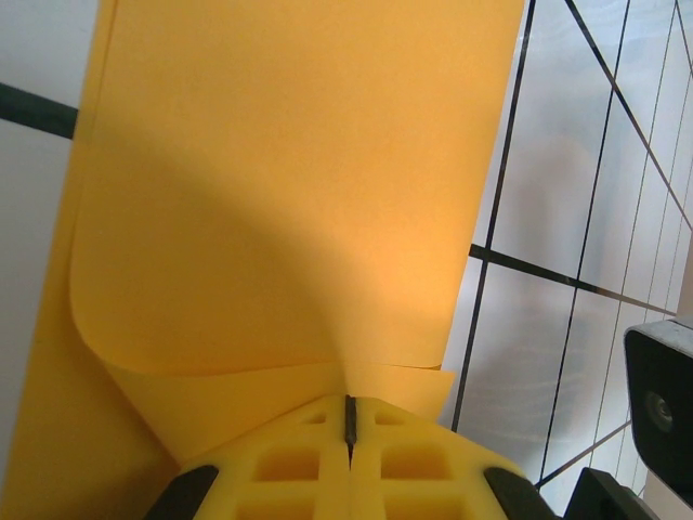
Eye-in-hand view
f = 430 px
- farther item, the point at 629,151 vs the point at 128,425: The point at 629,151
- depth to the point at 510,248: 14.9 centimetres
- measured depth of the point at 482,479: 6.1 centimetres
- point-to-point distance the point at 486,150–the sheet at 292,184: 7.4 centimetres
